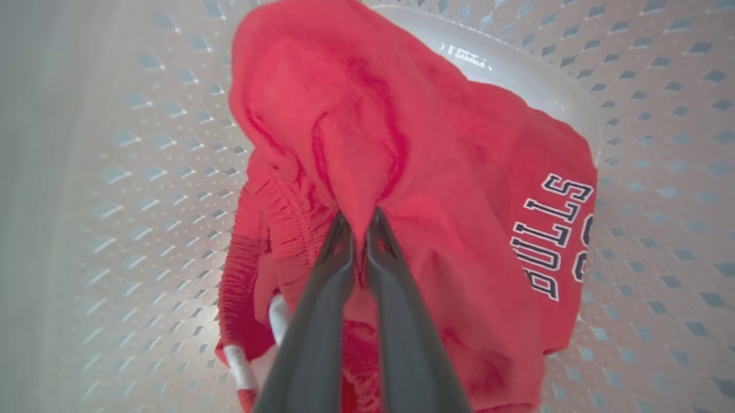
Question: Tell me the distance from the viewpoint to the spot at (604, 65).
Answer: The spot at (604, 65) lies at roughly 12.2 cm from the camera.

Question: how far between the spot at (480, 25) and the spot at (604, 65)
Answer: The estimated distance from the spot at (604, 65) to the spot at (480, 25) is 5.9 cm.

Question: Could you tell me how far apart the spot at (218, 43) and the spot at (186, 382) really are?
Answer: distance from the spot at (218, 43) to the spot at (186, 382) is roughly 17.8 cm

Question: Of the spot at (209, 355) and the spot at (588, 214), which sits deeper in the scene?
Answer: Between the spot at (209, 355) and the spot at (588, 214), the object deeper in the scene is the spot at (209, 355).

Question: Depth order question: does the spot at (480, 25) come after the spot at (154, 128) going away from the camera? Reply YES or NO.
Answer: YES

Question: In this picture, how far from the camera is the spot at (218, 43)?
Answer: The camera sees the spot at (218, 43) at a depth of 11.2 cm.

